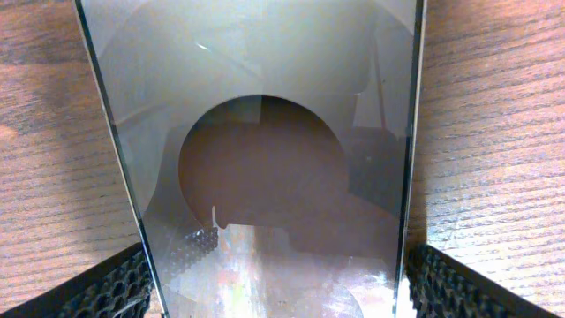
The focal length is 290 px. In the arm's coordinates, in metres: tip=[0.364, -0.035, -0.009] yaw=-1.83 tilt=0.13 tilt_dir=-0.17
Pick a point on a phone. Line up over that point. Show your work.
Phone: pixel (259, 88)
Going straight down, the gripper lands at: (281, 257)
Gap right in the picture ≈ -0.006 m
Gap up in the picture ≈ 0.055 m
Picture right, in the arm's axes = (cos(yaw), sin(yaw)) = (cos(-1.83), sin(-1.83)) = (-0.256, -0.967)
Picture up, in the arm's axes = (-sin(yaw), cos(yaw)) = (0.967, -0.256)
Move = gap right * picture right + gap up * picture up = -0.006 * (-0.256, -0.967) + 0.055 * (0.967, -0.256) = (0.055, -0.008) m
Goal = tip + move = (0.364, -0.035) + (0.055, -0.008) = (0.419, -0.043) m
Distance to move = sqrt(0.055^2 + (-0.008)^2) = 0.056 m
Lined up already (within 0.02 m)? 0.056 >= 0.02, so no
